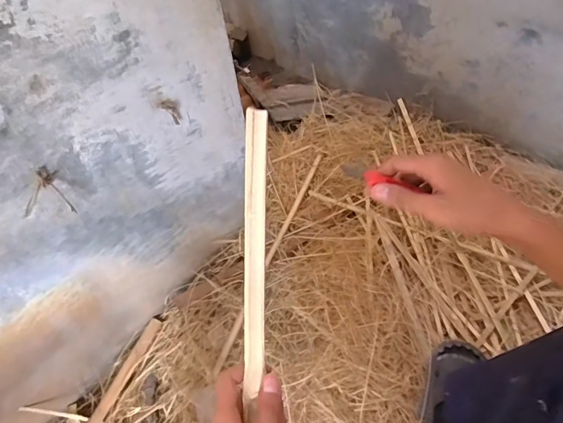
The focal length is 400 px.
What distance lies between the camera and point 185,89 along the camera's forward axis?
2.503 feet

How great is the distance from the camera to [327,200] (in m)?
1.165

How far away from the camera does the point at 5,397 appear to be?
2.574 feet

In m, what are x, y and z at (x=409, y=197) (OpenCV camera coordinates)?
(0.129, -0.014, 0.401)

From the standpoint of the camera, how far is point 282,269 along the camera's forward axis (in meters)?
1.040

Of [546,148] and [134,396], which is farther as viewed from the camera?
[546,148]

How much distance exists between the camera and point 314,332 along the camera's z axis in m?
0.955

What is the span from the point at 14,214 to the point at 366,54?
1.201 m

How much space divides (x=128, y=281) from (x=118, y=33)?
1.710ft

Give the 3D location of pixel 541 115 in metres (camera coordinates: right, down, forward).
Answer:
(0.724, -0.266, 1.108)

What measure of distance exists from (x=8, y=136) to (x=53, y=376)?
0.563 meters

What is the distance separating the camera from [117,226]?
2.646 feet

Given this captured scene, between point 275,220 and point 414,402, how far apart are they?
554mm

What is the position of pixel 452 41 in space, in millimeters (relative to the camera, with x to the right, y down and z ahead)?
(497, -493, 1159)

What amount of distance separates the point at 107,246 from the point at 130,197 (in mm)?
113

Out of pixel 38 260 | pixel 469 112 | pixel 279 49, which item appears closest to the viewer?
pixel 38 260

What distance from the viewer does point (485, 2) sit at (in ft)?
3.419

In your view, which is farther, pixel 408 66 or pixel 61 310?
pixel 408 66

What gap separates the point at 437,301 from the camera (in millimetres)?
931

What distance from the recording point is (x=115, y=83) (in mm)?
653

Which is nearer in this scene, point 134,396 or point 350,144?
point 134,396

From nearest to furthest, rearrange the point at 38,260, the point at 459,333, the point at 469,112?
the point at 38,260
the point at 459,333
the point at 469,112

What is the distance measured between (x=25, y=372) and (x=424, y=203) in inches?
33.11
